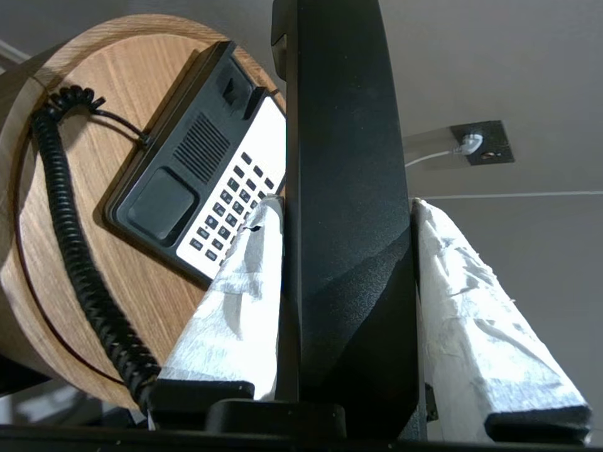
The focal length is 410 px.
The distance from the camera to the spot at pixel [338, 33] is 14 cm.
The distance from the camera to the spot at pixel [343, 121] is 12 cm.
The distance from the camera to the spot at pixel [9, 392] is 63 cm.
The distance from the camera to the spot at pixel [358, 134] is 12 cm.
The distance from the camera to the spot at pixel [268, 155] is 48 cm.
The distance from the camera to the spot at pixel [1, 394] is 62 cm.
